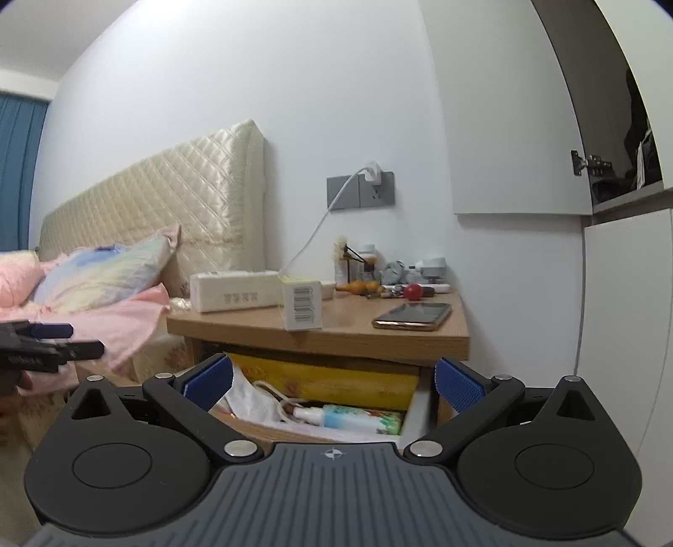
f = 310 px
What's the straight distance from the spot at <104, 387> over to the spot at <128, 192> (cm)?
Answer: I get 110.1 cm.
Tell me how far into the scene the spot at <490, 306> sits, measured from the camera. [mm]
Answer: Its depth is about 662 mm.
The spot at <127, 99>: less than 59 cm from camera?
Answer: No.
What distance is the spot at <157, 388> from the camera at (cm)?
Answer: 7.8 cm.
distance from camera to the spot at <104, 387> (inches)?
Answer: Its depth is about 2.9 in.
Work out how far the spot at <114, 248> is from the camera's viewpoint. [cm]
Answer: Somewhere near 89.5 cm.
